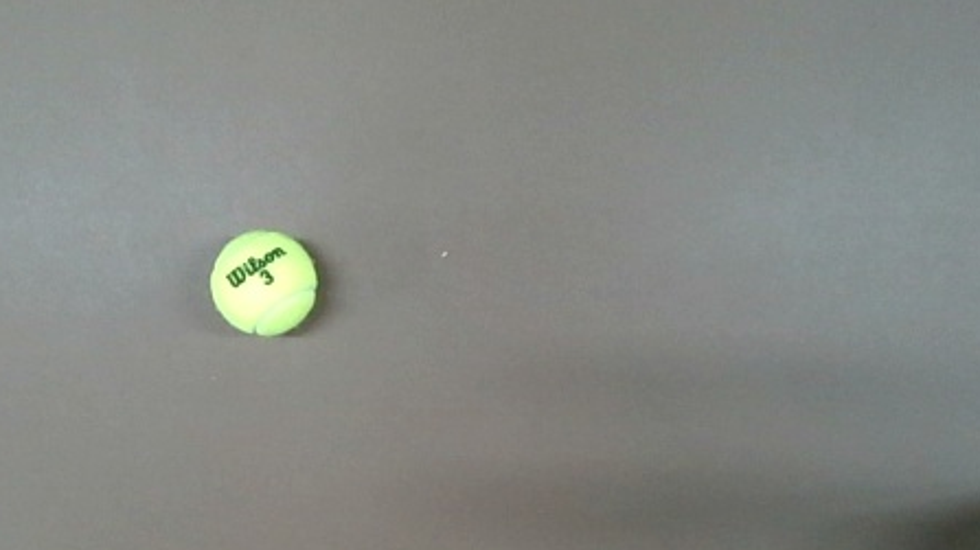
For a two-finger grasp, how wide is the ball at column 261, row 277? 6.7 cm
